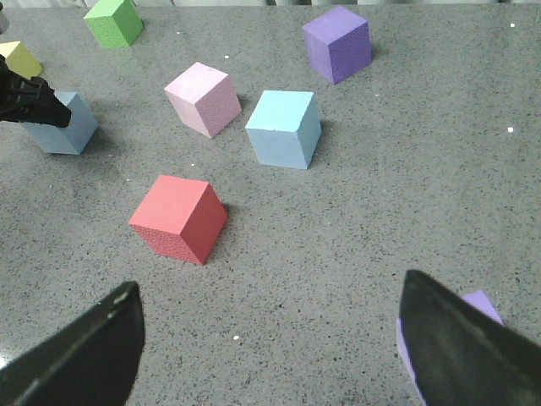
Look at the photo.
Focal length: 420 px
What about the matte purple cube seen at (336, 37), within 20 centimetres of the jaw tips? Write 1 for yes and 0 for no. 0
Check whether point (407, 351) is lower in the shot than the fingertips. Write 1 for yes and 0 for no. 1
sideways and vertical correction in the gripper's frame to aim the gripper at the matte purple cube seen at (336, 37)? right by 7.6 centimetres and up by 7.0 centimetres
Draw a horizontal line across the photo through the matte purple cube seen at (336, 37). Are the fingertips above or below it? below
